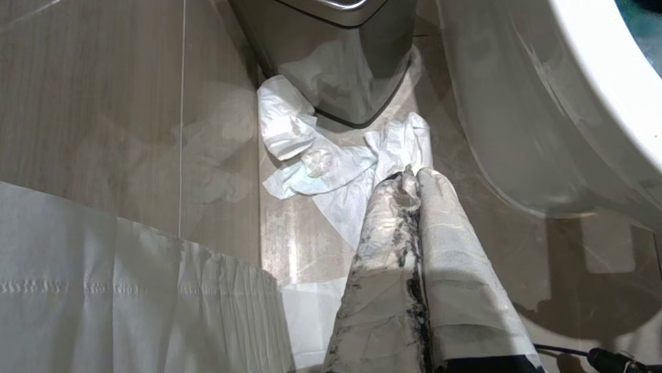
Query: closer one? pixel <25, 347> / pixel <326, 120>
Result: Pixel <25, 347>.
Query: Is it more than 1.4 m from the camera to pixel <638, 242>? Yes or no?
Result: No.
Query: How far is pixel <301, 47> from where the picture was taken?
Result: ~0.566 m.
